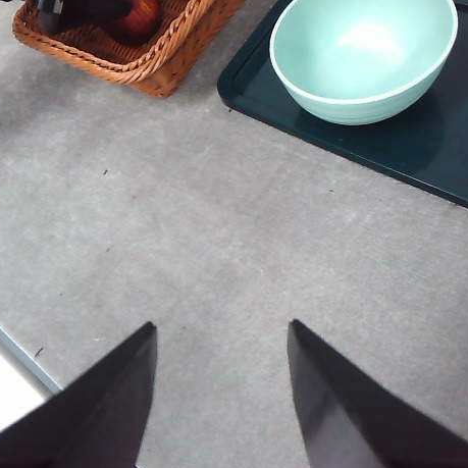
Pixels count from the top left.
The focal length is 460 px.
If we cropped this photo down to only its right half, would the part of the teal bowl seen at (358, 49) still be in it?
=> Yes.
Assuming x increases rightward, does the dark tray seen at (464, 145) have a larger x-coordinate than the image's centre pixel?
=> Yes.
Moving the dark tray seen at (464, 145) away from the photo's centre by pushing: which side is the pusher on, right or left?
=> Left.
